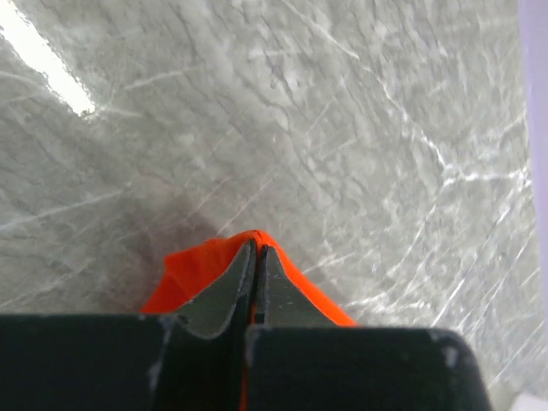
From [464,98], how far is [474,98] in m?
0.02

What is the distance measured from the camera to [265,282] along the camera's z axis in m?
0.10

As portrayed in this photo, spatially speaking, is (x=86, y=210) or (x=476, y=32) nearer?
(x=86, y=210)

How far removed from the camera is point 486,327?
50.7 centimetres

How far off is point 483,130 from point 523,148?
0.346 ft

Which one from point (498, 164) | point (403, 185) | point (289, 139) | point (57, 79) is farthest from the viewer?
point (498, 164)

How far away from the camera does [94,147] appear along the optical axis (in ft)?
0.59

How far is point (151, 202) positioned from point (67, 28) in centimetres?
8.9

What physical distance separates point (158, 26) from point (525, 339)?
2.366 ft

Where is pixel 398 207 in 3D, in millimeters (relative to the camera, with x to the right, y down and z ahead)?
(111, 2, 327)

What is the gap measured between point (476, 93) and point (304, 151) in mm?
212

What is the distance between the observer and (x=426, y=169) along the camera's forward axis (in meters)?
0.34

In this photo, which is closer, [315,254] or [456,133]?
[315,254]

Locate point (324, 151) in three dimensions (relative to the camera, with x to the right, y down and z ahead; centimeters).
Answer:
(3.5, -3.8, 26.2)

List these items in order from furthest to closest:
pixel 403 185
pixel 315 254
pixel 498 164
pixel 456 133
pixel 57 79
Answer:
1. pixel 498 164
2. pixel 456 133
3. pixel 403 185
4. pixel 315 254
5. pixel 57 79

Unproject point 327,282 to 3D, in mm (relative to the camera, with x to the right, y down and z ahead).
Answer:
(44, 62, 298)

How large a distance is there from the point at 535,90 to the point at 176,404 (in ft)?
1.62

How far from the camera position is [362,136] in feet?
0.92

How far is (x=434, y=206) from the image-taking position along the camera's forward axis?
1.177 ft

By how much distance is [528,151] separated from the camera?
1.460 ft

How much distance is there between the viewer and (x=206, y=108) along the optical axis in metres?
0.21

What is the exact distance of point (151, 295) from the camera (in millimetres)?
197

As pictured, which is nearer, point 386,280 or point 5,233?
point 5,233
